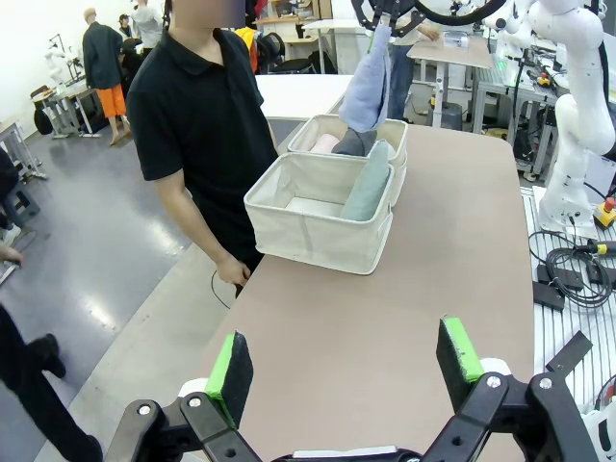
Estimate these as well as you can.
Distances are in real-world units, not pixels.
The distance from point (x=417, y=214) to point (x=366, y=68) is 42.1 cm.
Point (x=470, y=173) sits 93.8 cm from the camera.
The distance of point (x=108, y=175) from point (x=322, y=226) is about 314.6 cm.
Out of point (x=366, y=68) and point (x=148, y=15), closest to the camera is point (x=366, y=68).
